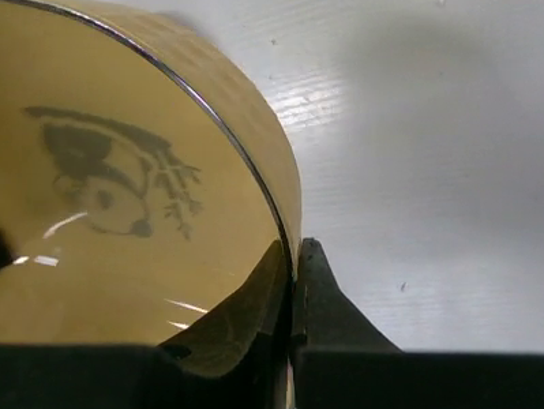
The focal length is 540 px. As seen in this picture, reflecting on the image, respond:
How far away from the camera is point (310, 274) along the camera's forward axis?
0.115 m

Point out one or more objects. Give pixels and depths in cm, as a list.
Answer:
- yellow plate (74, 205): 21.2 cm

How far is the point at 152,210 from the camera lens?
0.675 feet

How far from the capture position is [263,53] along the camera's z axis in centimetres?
35.3

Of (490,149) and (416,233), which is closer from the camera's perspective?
(490,149)

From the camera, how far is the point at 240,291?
105mm

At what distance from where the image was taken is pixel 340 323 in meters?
0.088

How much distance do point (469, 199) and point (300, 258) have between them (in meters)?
0.218

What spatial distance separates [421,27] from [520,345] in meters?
0.203

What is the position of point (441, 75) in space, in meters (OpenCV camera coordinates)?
(0.099, -0.076, 0.305)

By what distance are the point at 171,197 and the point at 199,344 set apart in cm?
12.7

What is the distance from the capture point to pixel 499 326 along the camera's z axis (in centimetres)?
32.4

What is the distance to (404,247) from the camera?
13.40 inches

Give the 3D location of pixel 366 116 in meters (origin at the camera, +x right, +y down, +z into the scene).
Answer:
(0.059, -0.055, 0.331)

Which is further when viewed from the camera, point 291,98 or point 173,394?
point 291,98

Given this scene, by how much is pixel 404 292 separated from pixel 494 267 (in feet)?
0.198

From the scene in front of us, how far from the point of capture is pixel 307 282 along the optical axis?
0.110 m

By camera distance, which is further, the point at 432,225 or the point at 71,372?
the point at 432,225
